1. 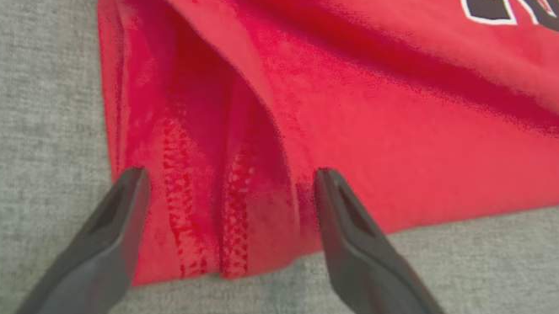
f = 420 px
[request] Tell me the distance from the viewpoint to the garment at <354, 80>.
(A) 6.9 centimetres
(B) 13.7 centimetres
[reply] (B)
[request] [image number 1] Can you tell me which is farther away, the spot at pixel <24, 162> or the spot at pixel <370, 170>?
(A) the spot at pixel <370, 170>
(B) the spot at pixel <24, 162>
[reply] (A)
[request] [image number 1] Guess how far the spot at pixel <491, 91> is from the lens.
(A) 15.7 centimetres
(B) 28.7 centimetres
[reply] (A)
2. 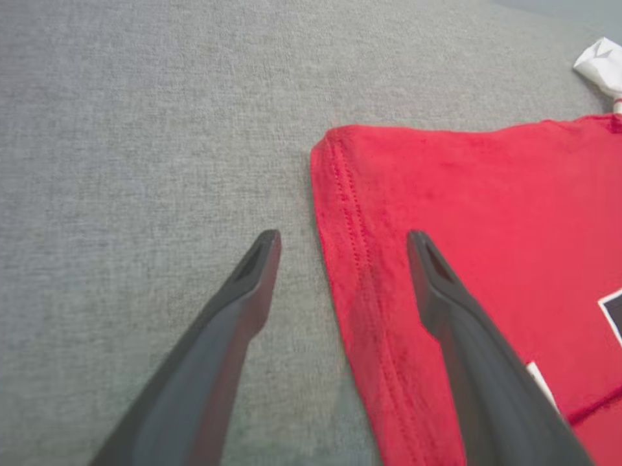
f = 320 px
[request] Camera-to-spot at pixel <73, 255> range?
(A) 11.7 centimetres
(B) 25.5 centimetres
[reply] (A)
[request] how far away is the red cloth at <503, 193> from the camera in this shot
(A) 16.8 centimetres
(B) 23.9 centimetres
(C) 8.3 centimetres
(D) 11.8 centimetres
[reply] (A)
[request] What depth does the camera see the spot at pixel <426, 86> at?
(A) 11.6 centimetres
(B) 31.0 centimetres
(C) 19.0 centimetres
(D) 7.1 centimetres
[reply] (C)
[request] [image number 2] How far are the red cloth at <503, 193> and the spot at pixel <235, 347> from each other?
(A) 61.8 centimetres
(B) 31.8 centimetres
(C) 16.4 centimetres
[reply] (C)
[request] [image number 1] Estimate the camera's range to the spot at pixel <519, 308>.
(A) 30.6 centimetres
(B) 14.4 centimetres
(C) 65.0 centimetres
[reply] (B)
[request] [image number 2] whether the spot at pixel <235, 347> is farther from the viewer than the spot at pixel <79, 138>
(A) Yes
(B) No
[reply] (B)
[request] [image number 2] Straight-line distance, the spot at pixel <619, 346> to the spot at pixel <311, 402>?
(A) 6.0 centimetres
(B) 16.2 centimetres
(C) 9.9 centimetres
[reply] (B)
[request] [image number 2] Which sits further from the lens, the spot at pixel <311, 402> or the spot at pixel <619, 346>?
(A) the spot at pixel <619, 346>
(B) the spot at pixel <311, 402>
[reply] (A)
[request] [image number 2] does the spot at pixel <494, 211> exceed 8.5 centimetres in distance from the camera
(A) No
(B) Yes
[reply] (B)
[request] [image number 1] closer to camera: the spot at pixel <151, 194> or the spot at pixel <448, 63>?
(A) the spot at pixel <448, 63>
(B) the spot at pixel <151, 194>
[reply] (B)
